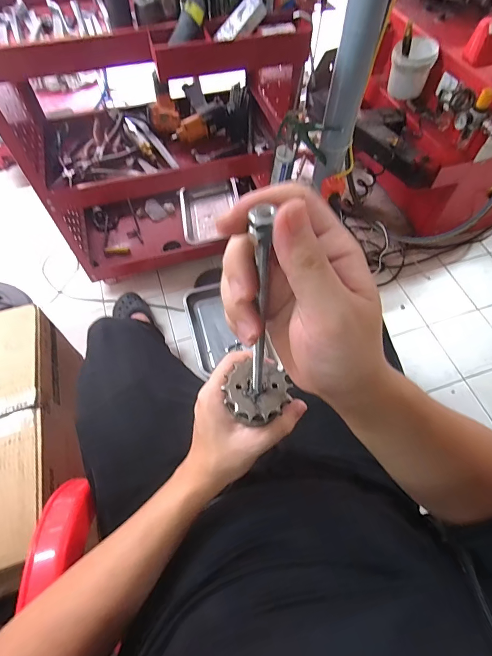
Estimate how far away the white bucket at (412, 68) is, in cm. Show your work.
Opposite edges: (414, 35), (413, 99)
True size ≈ 19.7 cm
Size in pixels = √((414 − 413)² + (99 − 35)²) = 64 px
Focal length ≈ 350 px
Distance = focal length × true size ÷ size in pixels = 350 × 19.7 ÷ 64 = 107.7 cm
